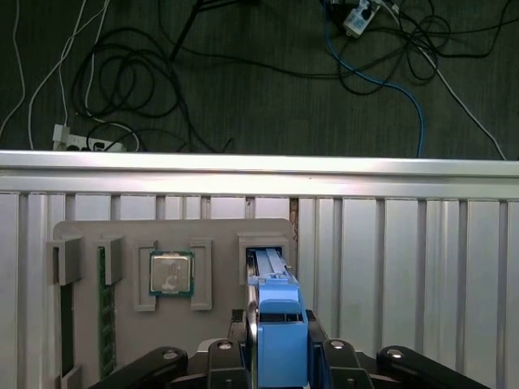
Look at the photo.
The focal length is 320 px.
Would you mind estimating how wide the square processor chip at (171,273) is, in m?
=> It measures about 0.036 m.
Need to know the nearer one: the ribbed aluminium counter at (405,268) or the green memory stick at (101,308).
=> That's the green memory stick.
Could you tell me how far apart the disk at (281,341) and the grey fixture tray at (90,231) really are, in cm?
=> The distance is about 21.6 cm.
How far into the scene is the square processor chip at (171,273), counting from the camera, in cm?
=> Its depth is about 26.6 cm.
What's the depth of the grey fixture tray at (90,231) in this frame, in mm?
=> It's roughly 275 mm from the lens.
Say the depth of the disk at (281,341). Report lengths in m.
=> I'd estimate 0.127 m.
